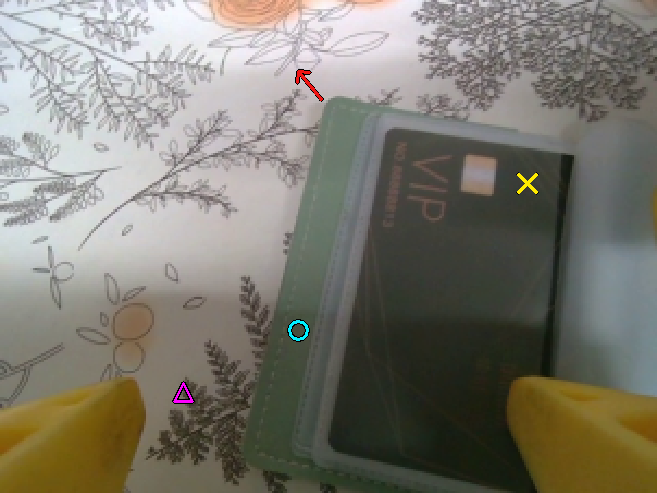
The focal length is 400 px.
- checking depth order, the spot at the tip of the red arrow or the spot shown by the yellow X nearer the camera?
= spot shown by the yellow X
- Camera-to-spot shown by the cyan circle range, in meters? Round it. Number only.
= 0.11
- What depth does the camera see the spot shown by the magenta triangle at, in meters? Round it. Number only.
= 0.11
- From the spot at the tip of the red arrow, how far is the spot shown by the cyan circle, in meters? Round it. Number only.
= 0.09
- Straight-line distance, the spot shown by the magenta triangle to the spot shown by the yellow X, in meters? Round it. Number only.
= 0.11
